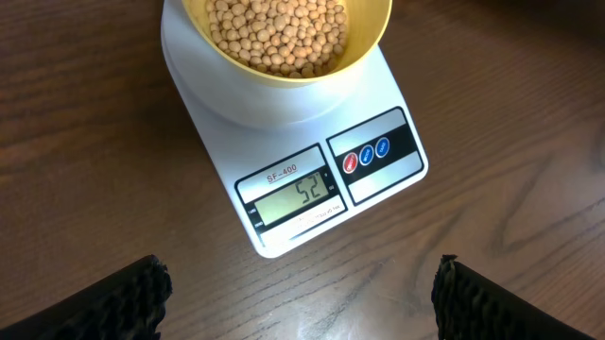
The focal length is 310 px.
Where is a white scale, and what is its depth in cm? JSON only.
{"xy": [314, 146], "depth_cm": 22.6}
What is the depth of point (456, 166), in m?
0.27
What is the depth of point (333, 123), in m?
0.23
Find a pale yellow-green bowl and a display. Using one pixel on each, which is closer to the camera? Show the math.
Pale yellow-green bowl: at (360, 24), depth ≈ 20.1 cm
Display: at (307, 189), depth ≈ 22.5 cm
Comparison: 20.1 < 22.5
Answer: pale yellow-green bowl
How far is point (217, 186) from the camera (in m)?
0.23
